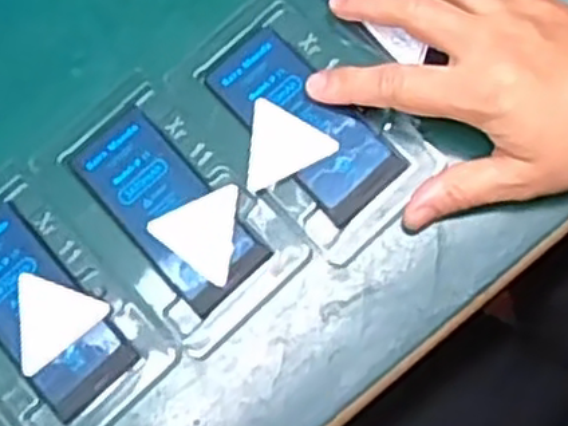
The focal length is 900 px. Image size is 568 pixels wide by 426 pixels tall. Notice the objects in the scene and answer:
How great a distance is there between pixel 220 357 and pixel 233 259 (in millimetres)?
45

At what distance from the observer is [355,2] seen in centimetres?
42.5

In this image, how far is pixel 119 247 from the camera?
1.424 feet

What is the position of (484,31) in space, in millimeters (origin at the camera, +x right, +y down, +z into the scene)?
(91, -82, 400)

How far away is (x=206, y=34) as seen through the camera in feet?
1.473

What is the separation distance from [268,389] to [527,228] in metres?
0.140

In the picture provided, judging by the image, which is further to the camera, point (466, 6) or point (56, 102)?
point (56, 102)

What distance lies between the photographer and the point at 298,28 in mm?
443

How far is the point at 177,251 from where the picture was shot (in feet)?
1.415

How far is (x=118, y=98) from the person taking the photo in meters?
0.447

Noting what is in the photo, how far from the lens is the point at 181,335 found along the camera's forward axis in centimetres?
42.5

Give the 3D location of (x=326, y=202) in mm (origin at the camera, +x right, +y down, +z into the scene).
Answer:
(20, -5, 428)

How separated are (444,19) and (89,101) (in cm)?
17.9

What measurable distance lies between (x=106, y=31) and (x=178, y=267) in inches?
5.00

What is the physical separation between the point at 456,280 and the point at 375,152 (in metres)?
0.071

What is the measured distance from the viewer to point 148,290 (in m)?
0.430

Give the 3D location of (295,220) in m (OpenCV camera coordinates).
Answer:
(0.006, 0.003, 0.428)

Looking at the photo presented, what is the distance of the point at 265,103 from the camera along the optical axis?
43.7cm

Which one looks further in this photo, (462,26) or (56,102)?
(56,102)
